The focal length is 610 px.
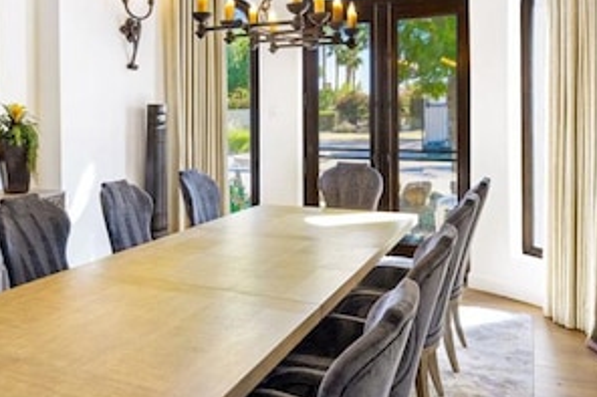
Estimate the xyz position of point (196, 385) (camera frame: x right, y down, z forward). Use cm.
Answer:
(-25, 44, 150)

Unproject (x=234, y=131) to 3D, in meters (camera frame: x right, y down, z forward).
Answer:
(-0.63, -0.65, 5.88)

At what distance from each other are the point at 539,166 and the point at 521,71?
2.44 feet

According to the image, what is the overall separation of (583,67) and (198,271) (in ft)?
10.0

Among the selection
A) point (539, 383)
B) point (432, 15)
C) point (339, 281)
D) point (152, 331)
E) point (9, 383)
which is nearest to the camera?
point (9, 383)

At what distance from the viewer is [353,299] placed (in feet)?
9.79

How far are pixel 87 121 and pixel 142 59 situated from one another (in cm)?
85

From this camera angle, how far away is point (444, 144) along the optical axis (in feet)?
17.9

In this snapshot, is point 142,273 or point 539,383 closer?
point 142,273

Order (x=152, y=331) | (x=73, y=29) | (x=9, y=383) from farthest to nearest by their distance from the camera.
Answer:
(x=73, y=29) > (x=152, y=331) > (x=9, y=383)

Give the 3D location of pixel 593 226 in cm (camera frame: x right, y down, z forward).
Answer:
(177, 14, 423)

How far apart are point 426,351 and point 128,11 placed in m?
3.48

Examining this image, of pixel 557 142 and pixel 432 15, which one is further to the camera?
pixel 432 15

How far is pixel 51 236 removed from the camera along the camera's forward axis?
8.69 ft

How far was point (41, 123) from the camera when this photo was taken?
428 centimetres

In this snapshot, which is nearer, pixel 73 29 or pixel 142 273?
pixel 142 273

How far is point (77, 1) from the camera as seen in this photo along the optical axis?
432cm

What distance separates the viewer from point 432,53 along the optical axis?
17.6ft

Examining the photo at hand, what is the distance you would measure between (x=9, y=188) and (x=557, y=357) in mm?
3477

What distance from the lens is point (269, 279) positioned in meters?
2.44

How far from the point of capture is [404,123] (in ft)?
18.1

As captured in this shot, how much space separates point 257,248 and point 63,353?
4.56 feet

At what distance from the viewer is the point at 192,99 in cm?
533
